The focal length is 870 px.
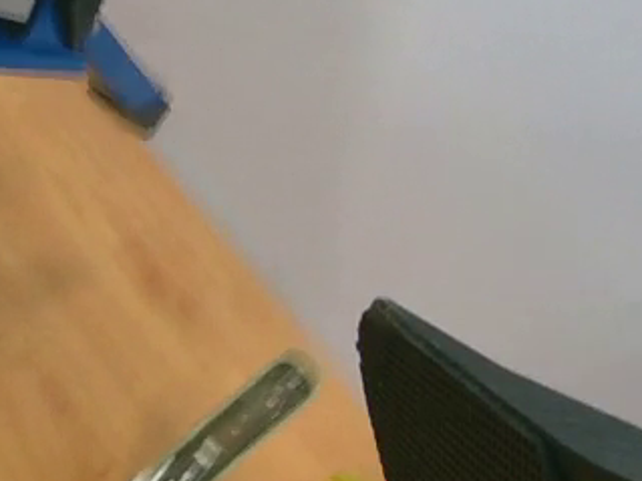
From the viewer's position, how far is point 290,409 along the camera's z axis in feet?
1.528

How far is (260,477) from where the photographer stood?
1.905 feet

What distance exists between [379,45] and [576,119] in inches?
6.27

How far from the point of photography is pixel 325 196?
0.758 metres

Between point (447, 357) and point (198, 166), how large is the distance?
0.682 m

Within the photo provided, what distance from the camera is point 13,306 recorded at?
0.490m

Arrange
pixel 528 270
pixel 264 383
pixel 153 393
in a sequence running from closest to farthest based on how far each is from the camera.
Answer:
pixel 264 383
pixel 153 393
pixel 528 270

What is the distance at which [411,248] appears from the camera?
74.7 centimetres

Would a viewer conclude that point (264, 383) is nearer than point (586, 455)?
No

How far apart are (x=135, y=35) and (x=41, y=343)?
1.251 ft

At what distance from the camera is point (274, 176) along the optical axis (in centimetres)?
76.8

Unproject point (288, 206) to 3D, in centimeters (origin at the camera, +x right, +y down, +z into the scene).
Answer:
(-3.1, -3.0, 76.8)

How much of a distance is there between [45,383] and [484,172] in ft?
1.306

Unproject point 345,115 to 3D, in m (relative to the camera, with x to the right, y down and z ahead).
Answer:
(0.017, -0.105, 0.743)

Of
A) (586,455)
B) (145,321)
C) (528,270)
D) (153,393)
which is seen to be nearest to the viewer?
(586,455)

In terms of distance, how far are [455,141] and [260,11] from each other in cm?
19.7

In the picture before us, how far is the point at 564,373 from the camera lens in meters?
0.733

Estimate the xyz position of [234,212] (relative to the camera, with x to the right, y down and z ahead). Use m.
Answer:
(-0.080, -0.026, 0.783)

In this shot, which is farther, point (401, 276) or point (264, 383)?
point (401, 276)

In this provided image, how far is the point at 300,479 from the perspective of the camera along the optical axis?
617mm

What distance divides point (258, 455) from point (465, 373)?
0.502 m

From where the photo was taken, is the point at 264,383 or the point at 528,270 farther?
the point at 528,270

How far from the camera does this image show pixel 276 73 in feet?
2.467
